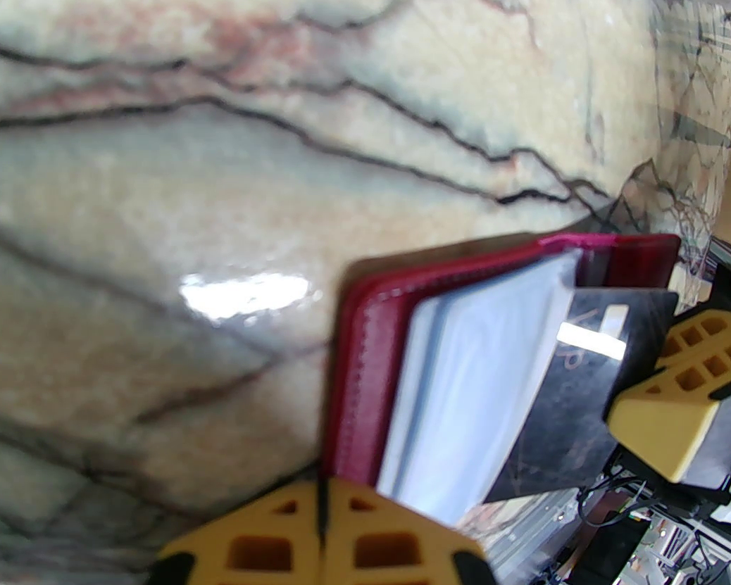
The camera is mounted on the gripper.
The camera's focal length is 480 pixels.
(1) How far off is the spot at (432, 374) from whoever took this picture?
Solution: 3.4 inches
(2) Which is at a greater distance from the camera, the marble-patterned table at (122, 151) or the glossy dark rectangular plastic card at (581, 397)?
Solution: the glossy dark rectangular plastic card
(3) Need the closer of the spot at (665, 422) and the spot at (270, 535) to the camera.
Solution: the spot at (270, 535)
